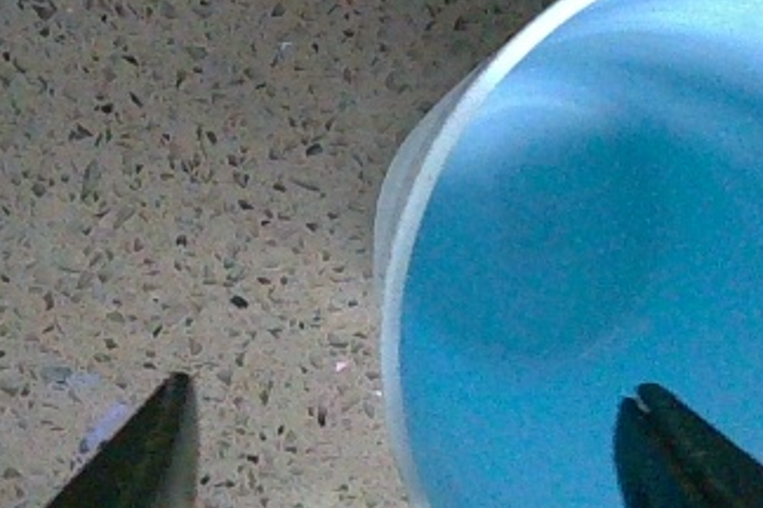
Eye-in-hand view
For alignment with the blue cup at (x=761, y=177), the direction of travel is right.
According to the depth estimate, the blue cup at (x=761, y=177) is 0.15m from the camera.
